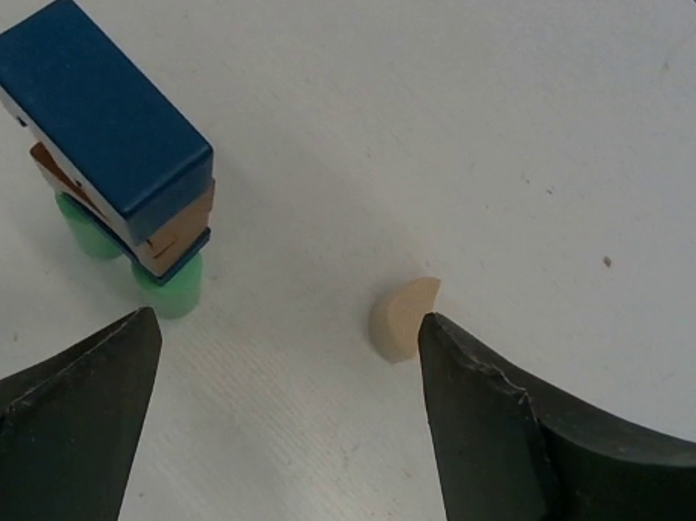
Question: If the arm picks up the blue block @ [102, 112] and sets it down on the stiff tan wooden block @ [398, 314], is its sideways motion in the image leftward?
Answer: No.

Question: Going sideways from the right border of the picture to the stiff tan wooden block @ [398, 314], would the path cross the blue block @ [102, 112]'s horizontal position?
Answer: No.

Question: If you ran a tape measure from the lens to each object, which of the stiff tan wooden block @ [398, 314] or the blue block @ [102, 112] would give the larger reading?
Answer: The stiff tan wooden block.

